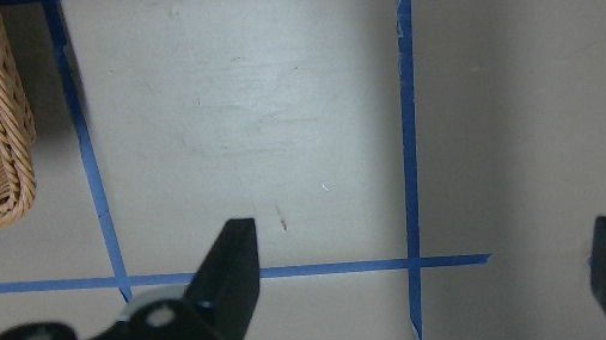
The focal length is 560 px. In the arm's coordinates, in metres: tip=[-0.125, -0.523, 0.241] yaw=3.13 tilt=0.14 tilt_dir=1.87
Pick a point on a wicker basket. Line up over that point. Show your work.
Wicker basket: at (13, 190)
Going straight down, the gripper lands at: (392, 33)
Error right in the picture ≈ -0.239 m
Error up in the picture ≈ -0.078 m
Picture right, in the arm's axes = (cos(yaw), sin(yaw)) = (cos(3.13), sin(3.13)) = (-1.000, 0.012)
Picture up, in the arm's axes = (-sin(yaw), cos(yaw)) = (-0.012, -1.000)
Move = error right · picture right + error up · picture up = -0.239 · (-1.000, 0.012) + (-0.078) · (-0.012, -1.000) = (0.240, 0.075) m
New position = tip + move = (-0.125, -0.523) + (0.240, 0.075) = (0.115, -0.448) m
Length of the move = √(0.240² + 0.075²) = 0.251 m
Lined up before the move (within 0.02 m)? 0.251 ≥ 0.02, so no
